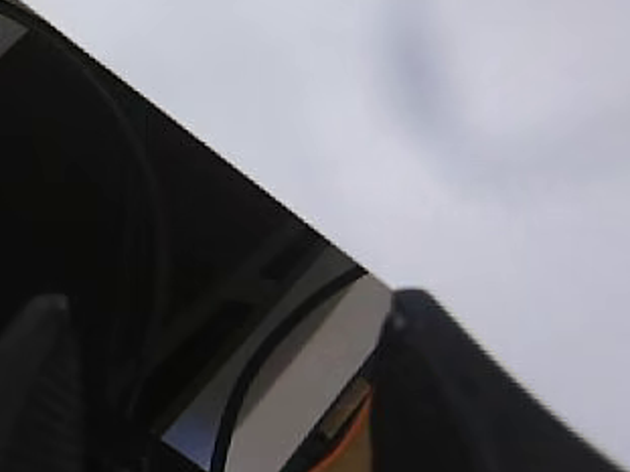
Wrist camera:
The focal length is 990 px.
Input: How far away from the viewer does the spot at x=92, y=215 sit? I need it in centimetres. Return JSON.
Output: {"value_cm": 53.8}
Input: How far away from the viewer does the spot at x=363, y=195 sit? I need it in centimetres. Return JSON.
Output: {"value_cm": 29.4}
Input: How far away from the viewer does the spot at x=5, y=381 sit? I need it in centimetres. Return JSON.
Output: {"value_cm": 9.4}
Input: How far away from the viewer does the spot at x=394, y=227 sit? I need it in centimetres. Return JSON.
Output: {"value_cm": 29.6}
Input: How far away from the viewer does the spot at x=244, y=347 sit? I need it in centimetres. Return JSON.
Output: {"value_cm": 69.3}
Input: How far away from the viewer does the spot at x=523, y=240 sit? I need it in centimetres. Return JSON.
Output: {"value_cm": 28.8}
